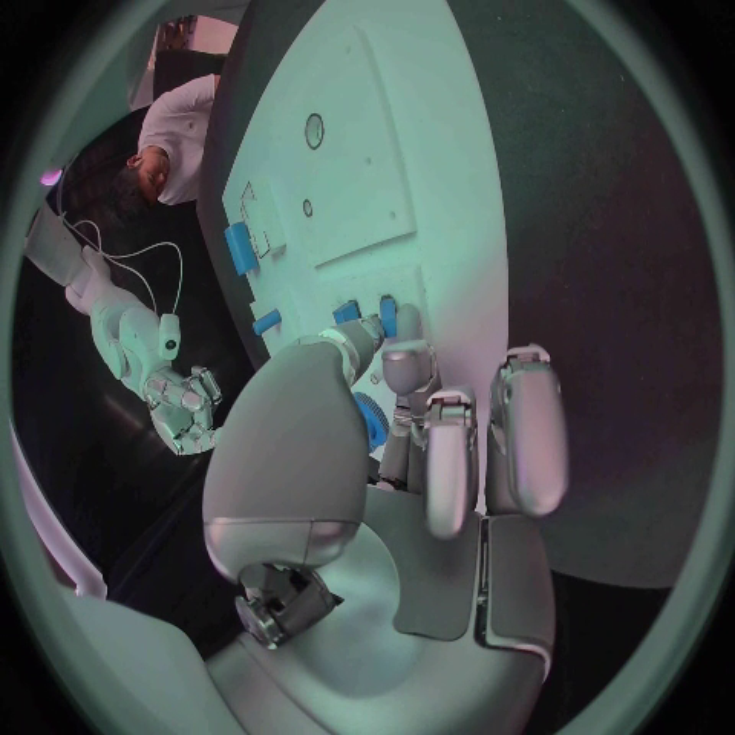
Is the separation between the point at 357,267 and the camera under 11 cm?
no
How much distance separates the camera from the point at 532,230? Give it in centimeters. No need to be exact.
8 cm
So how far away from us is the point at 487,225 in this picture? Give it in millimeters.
93 mm
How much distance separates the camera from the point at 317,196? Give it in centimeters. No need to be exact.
14 cm
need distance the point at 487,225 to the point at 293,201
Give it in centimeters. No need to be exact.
17 cm
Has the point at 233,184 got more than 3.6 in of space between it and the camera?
yes
